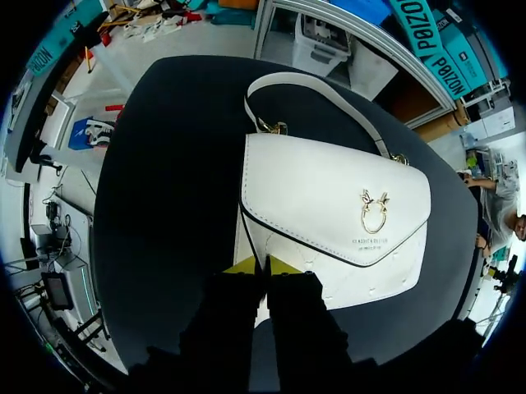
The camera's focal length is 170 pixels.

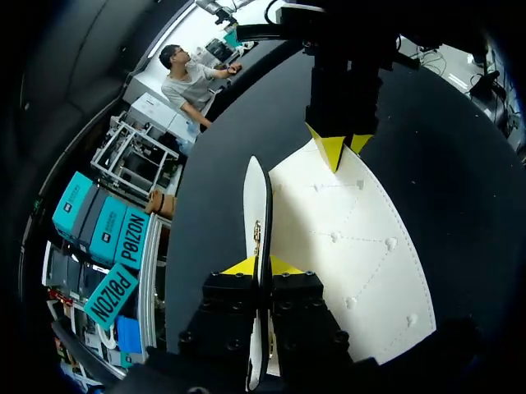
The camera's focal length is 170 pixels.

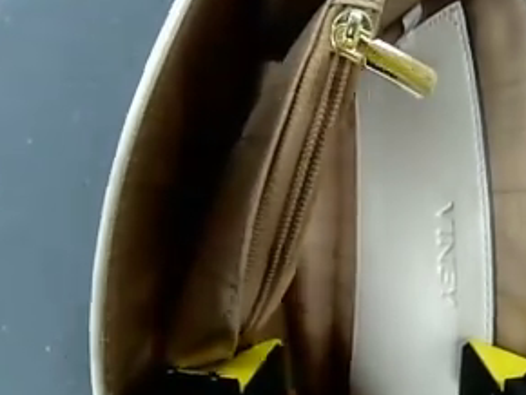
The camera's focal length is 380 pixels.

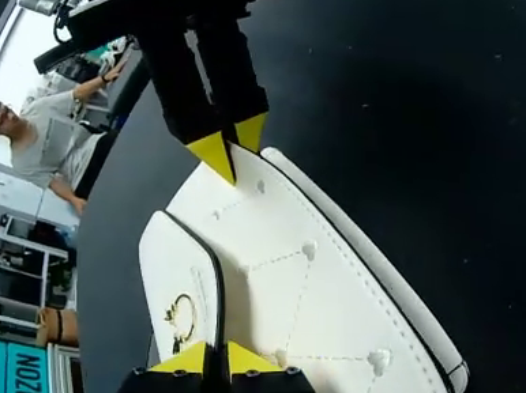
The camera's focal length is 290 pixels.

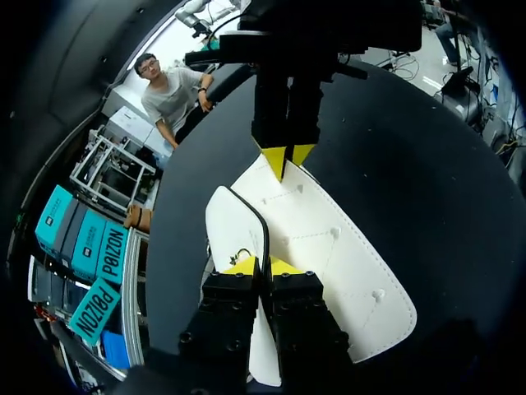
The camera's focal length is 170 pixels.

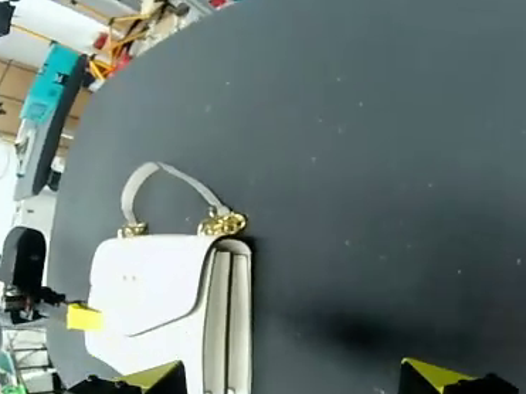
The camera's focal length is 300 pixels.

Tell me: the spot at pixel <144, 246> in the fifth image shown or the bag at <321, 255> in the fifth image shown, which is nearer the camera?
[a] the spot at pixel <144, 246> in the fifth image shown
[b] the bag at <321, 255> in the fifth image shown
b
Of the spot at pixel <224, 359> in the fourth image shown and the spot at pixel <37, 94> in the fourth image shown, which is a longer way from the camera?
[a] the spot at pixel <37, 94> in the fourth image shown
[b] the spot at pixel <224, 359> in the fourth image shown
a
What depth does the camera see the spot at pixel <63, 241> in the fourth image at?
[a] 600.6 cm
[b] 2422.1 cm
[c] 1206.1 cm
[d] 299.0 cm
d
